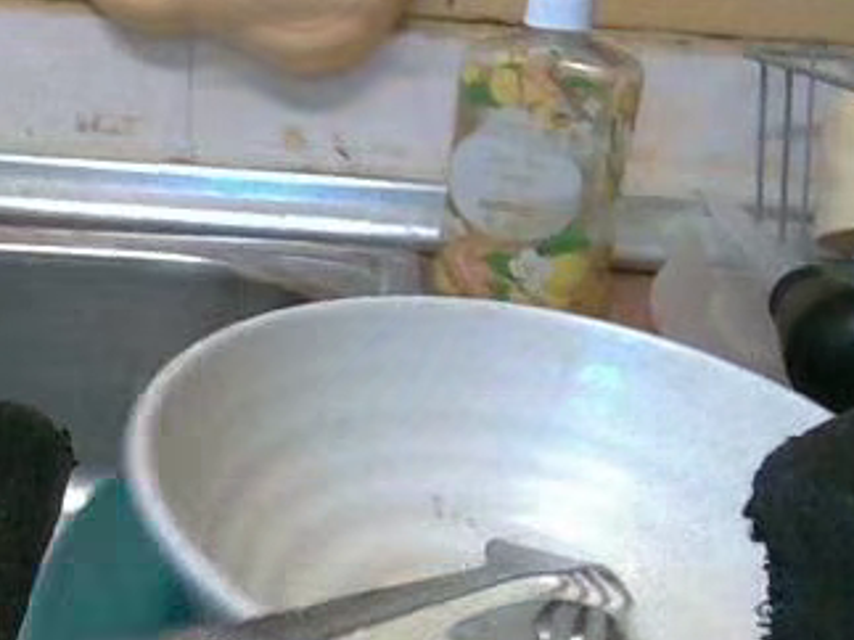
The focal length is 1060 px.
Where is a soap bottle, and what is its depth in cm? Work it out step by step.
Pixel: (548, 99)
Edge pixels: (458, 88), (636, 114)
Size in pixels = sqrt((636 - 458)**2 + (114 - 88)**2) = 180 px
True size ~ 7.8 cm
Depth = focal length * true size / size in pixels = 1060 * 7.8 / 180 = 45.9 cm
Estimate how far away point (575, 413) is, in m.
0.27
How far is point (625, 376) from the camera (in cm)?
27.3
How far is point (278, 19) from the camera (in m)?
0.56
